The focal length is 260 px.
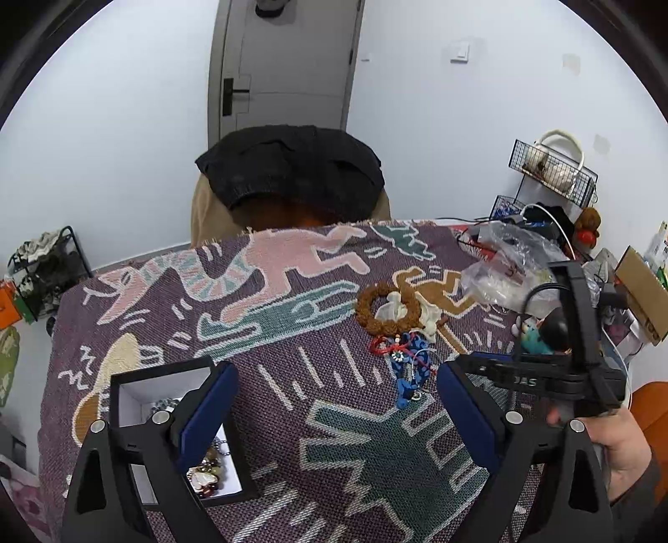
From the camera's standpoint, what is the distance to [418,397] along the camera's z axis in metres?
0.24

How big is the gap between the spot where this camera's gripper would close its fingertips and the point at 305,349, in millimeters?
152

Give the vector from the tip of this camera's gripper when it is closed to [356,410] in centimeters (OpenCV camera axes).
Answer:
(2.0, 8.1, 9.9)

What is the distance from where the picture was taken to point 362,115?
1.30 m

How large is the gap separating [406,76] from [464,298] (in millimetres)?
1196

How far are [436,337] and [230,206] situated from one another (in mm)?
455

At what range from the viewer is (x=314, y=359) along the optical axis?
26.8 centimetres

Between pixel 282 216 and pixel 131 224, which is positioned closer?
pixel 282 216

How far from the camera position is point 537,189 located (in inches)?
23.57

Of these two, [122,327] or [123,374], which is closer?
[123,374]

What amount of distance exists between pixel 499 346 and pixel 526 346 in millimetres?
52

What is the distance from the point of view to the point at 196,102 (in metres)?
0.96

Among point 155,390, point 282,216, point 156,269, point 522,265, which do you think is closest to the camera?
point 155,390

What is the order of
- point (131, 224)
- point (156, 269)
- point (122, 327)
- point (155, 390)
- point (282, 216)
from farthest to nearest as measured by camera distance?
point (131, 224) → point (282, 216) → point (156, 269) → point (122, 327) → point (155, 390)

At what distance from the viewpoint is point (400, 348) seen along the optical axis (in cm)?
26.6

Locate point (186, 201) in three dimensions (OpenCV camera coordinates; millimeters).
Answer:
(-926, -549, 1331)

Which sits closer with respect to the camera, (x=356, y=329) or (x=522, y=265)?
(x=356, y=329)

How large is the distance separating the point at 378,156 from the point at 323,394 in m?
1.38

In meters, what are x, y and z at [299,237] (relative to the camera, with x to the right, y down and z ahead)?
(-0.059, -0.085, 0.407)

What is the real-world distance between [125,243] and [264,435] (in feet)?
5.70

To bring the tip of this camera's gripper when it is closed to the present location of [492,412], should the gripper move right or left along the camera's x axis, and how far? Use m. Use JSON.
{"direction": "right", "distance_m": 0.055}

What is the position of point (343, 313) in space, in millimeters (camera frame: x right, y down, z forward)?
(9, 28, 324)

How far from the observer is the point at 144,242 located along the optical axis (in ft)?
4.35

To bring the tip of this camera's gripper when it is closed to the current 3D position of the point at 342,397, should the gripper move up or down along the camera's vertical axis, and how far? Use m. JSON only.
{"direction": "down", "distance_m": 0.070}

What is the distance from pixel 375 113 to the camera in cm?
118.9

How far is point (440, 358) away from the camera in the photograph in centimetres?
28.5

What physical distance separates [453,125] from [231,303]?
1.05 metres
